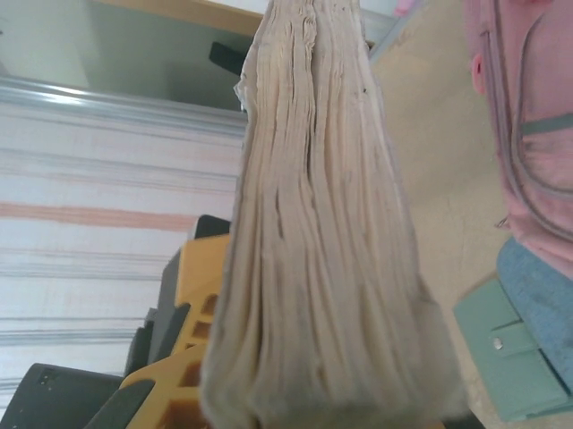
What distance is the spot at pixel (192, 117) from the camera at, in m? 0.779 meters.
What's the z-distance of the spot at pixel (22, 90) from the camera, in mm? It's about 682 millimeters away.
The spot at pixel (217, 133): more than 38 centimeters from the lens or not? Yep
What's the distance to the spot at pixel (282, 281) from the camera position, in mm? Depth: 62 millimeters.
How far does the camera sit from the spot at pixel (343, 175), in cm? Close to 6.9 centimeters.
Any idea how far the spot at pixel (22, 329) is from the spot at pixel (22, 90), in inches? Around 17.7 inches.
